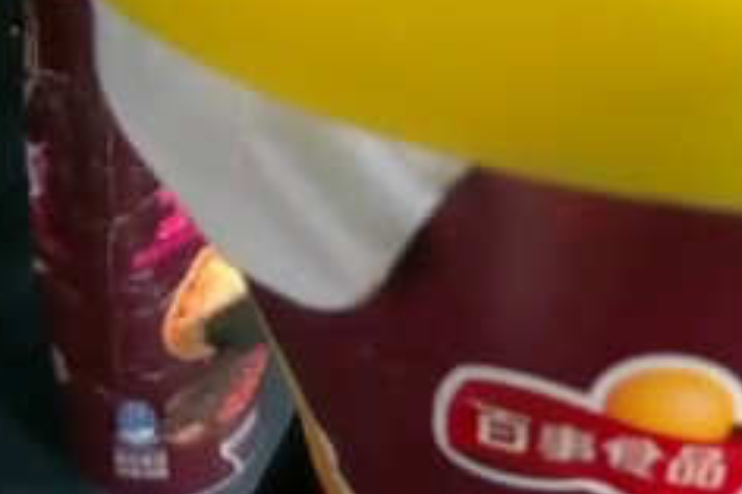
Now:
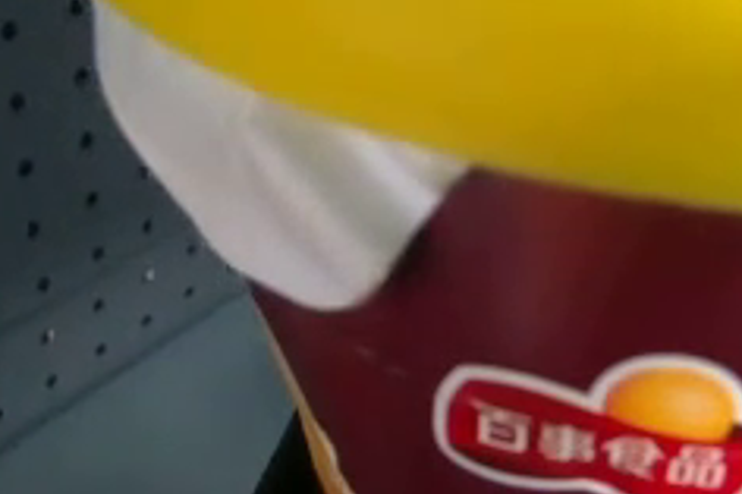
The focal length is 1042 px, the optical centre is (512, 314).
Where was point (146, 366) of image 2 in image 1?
hidden
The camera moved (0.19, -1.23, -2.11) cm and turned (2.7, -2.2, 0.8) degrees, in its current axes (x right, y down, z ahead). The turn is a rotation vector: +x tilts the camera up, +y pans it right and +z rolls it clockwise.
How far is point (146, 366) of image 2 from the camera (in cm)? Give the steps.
Same point in image 1: hidden, so can't triangulate
Depth by eye: about 44.3 cm
